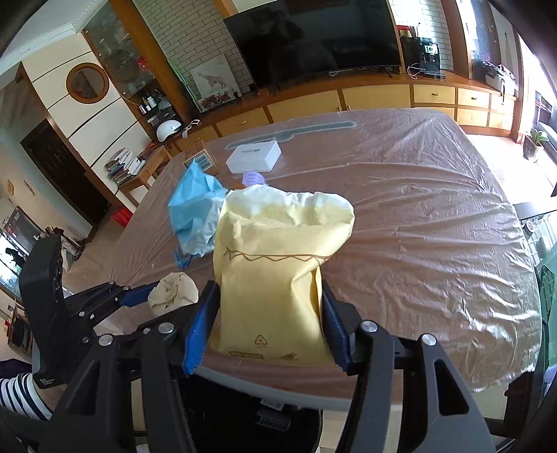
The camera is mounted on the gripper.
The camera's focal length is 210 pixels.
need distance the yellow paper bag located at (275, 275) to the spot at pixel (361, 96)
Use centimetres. 165.2
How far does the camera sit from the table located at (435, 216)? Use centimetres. 17.5
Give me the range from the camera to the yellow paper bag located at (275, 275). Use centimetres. 9.1
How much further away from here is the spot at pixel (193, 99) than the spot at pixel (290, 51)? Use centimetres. 56.2
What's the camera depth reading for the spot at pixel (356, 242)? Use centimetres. 19.7
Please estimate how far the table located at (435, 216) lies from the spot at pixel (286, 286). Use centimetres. 19.5
